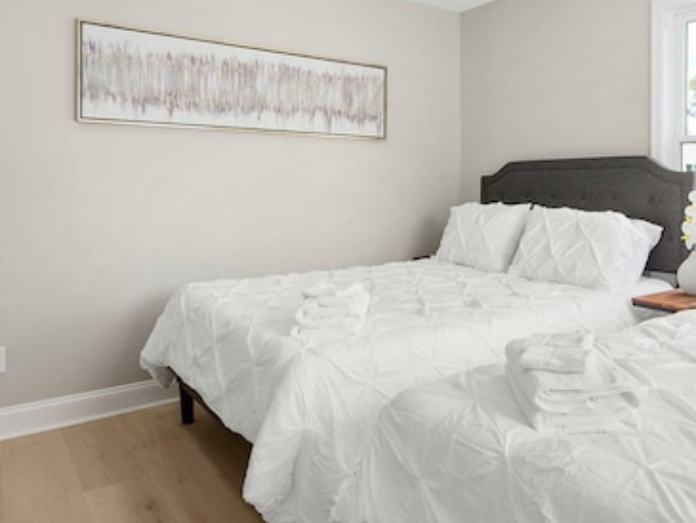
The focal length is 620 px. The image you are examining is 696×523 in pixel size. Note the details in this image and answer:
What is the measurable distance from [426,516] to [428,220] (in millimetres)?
3213

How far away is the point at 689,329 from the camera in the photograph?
1905 millimetres

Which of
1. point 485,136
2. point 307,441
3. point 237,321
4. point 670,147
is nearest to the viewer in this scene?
point 307,441

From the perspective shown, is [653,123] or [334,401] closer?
[334,401]

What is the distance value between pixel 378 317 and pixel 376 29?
243 centimetres

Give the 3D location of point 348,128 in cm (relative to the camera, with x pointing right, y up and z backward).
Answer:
(2, 85, -394)

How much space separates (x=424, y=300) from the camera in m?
2.59

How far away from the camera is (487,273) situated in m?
3.21

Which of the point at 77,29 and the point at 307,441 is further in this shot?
the point at 77,29

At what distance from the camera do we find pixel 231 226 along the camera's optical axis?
363 cm

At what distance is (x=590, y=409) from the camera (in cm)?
127

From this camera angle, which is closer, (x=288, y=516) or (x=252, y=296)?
(x=288, y=516)

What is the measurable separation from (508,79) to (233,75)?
1750 millimetres

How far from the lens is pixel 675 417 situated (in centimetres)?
123

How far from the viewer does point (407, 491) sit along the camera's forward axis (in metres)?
1.37

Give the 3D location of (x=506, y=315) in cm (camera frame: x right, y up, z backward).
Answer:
(61, -21, -230)

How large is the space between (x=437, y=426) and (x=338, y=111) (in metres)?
2.88

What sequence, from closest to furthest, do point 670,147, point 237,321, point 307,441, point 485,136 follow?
1. point 307,441
2. point 237,321
3. point 670,147
4. point 485,136

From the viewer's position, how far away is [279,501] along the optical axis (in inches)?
74.8

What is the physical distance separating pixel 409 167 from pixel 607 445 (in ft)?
10.8

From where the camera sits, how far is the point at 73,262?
3263 millimetres

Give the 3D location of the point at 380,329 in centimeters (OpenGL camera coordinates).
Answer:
(12, -23, -215)

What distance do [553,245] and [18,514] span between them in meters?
2.47
